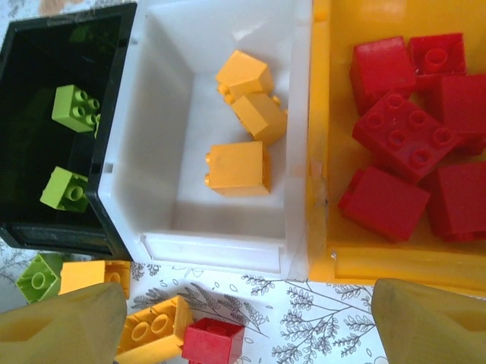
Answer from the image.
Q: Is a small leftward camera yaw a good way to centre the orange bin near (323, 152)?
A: no
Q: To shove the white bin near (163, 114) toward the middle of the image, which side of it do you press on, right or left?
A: left
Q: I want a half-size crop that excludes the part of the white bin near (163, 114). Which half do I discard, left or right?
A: left
